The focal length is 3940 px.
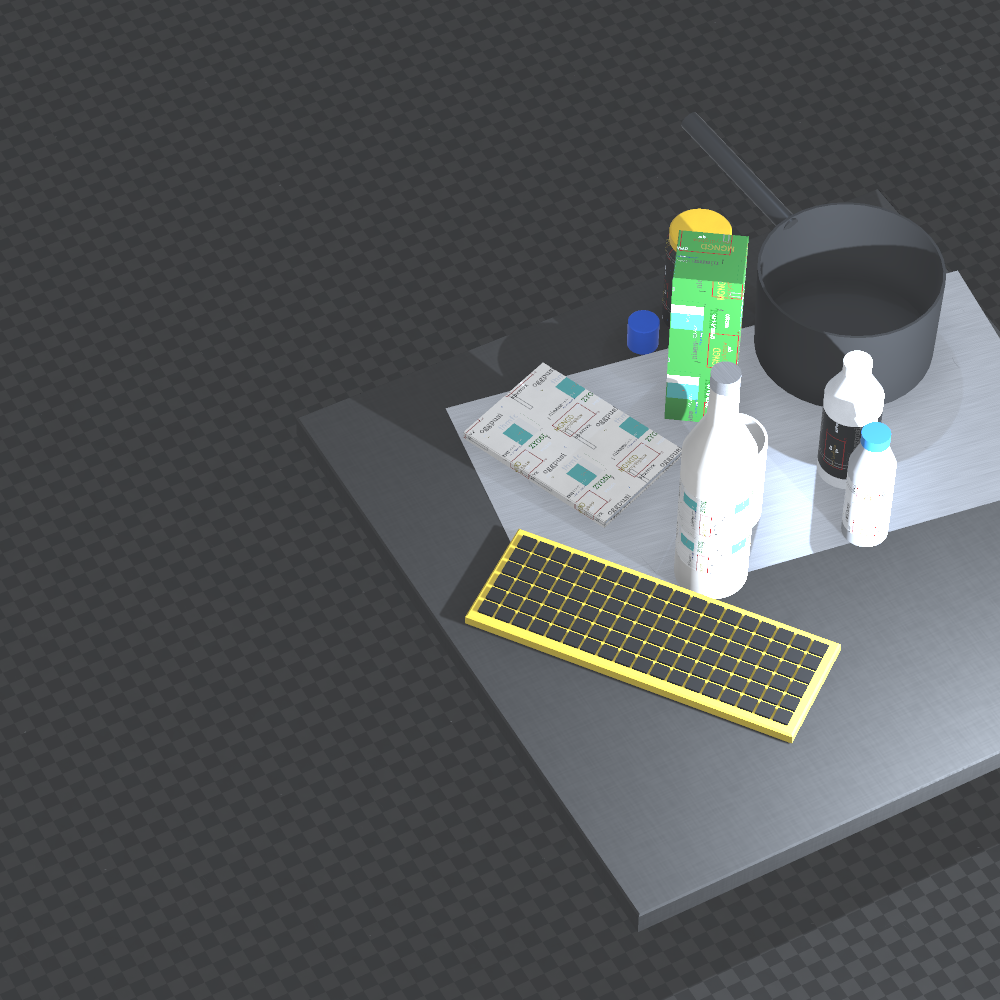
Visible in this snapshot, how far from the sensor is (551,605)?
157.29 inches

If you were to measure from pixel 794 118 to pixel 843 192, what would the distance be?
0.16 m

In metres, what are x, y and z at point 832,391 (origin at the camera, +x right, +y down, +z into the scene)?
(0.341, -0.111, 4.043)

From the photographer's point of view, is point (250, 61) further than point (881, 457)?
Yes

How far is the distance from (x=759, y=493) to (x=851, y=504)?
0.10 meters

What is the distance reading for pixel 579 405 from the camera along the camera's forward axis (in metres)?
4.18

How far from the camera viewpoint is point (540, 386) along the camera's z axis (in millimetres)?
4200

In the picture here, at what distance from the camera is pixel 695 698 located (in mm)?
3923

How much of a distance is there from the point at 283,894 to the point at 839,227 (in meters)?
1.15

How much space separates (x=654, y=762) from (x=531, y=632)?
0.20 metres

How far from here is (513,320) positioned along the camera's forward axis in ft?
17.89

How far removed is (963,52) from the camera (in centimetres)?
581.4

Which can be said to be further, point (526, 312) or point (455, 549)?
point (526, 312)

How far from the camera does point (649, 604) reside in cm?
399.7

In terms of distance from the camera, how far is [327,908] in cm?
480.7

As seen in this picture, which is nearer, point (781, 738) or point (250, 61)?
point (781, 738)

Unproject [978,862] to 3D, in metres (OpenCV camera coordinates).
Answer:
(0.591, 0.448, 4.860)
